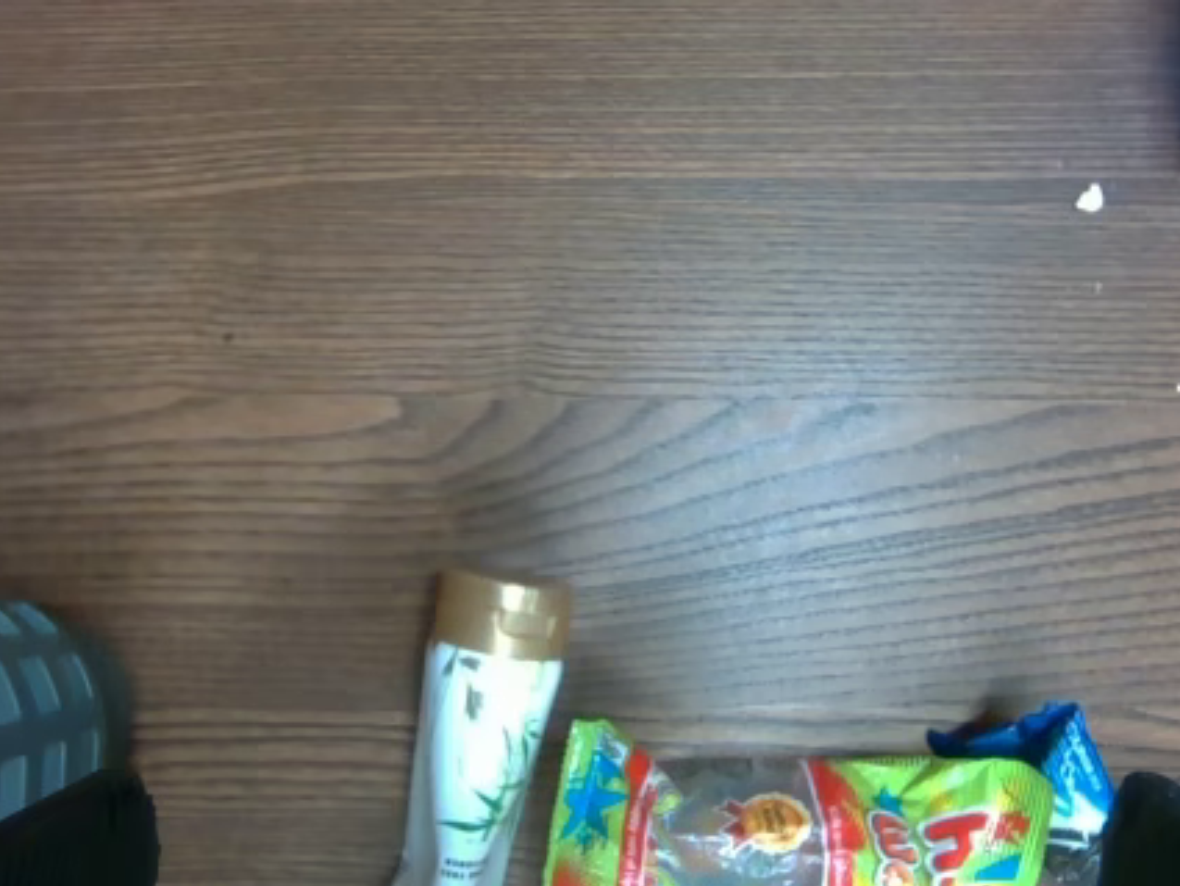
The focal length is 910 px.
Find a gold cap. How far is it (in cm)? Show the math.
Position in the image: (498, 612)
Endpoints: (436, 605), (568, 623)
Apparent size = √((568 − 436)² + (623 − 605)²) = 133 px
Real size ≈ 4.6 cm
Depth = focal length × real size / apparent size = 910 × 4.6 / 133 = 31.5 cm
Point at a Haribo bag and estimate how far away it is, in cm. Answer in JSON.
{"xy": [759, 879], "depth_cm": 30.6}
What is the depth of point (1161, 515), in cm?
35.6
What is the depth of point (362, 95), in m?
0.363
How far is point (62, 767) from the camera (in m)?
0.273
